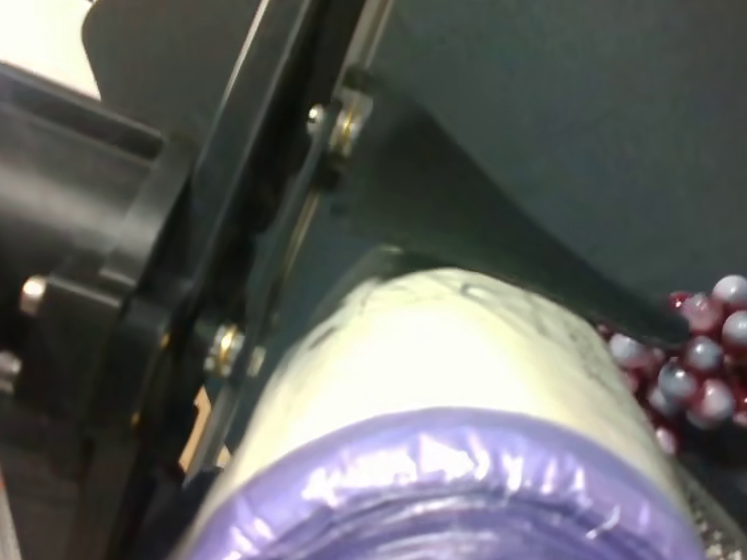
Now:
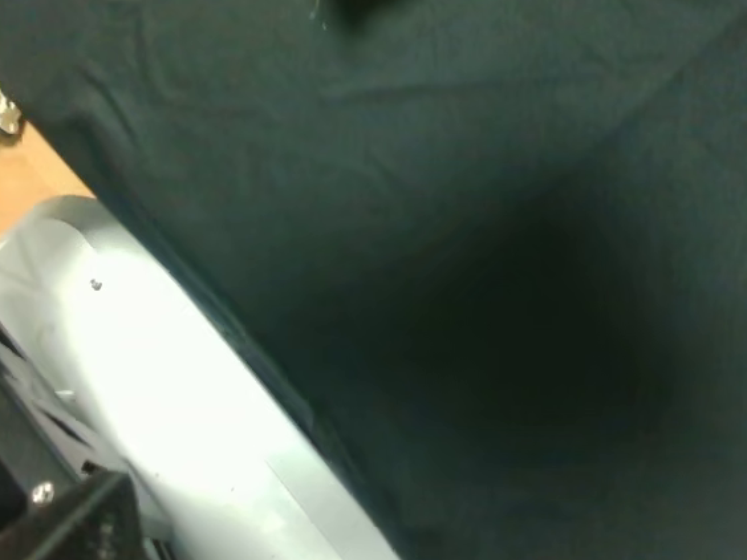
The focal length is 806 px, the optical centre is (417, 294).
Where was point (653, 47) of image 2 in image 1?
out of view
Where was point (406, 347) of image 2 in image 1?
out of view
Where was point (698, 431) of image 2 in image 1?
out of view
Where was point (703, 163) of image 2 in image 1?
out of view
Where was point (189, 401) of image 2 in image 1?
out of view
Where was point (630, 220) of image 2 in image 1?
out of view
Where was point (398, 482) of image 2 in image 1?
out of view
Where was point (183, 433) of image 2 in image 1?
out of view
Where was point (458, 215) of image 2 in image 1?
out of view
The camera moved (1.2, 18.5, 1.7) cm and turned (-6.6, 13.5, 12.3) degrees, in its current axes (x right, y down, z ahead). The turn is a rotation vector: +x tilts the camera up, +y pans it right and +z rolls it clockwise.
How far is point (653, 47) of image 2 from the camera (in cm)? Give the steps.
In image 1: out of view, so can't triangulate
Estimated depth ≈ 38.5 cm
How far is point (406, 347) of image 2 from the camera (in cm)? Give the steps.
In image 1: out of view, so can't triangulate
Estimated depth ≈ 39.4 cm
